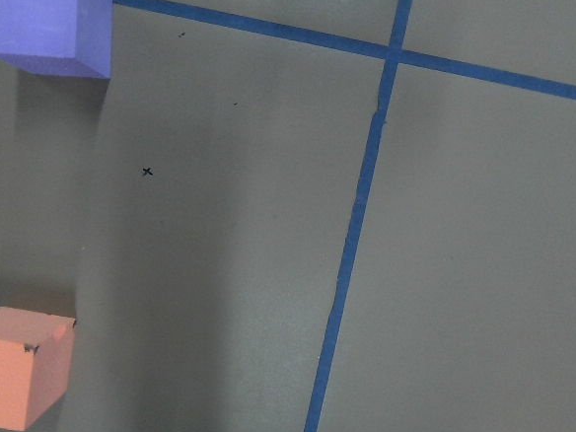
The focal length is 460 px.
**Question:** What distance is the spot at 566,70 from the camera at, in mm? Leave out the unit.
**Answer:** 350

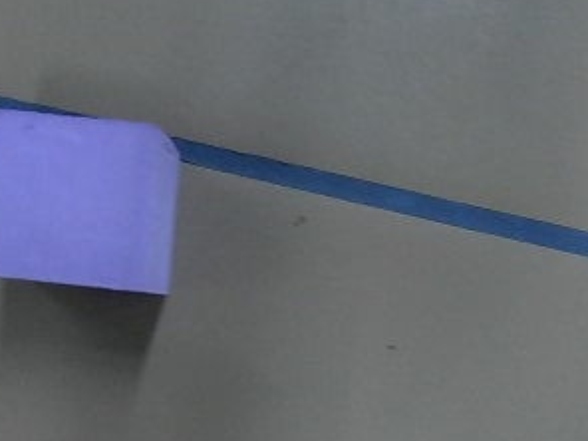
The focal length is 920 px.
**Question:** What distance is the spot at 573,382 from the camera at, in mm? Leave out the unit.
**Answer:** 381

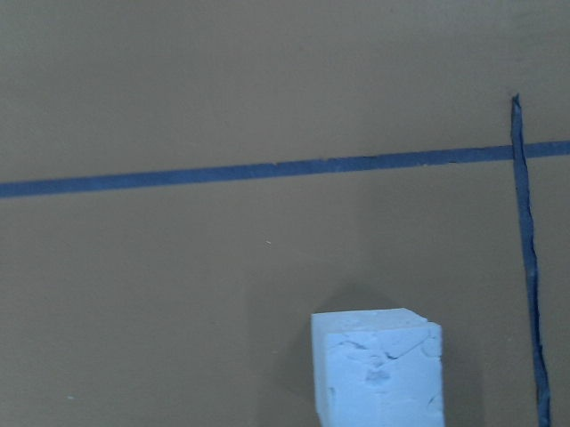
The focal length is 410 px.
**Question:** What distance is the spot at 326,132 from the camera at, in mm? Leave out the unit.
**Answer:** 273

